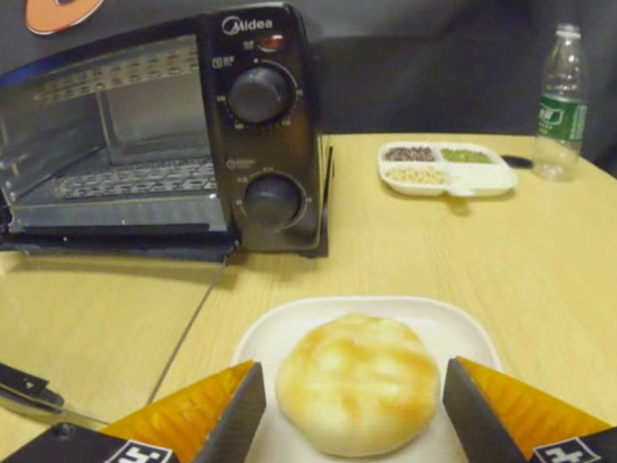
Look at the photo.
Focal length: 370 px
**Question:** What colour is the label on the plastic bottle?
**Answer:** Green

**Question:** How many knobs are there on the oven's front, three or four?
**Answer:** Neither, only two knobs are visible.

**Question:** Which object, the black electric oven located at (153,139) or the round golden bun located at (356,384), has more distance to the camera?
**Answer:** the black electric oven

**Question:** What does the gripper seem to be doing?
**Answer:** It seems to be picking up or putting down a bun on a white plate, near a toaster oven.

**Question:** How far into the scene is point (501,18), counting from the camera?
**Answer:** about 52.4 centimetres

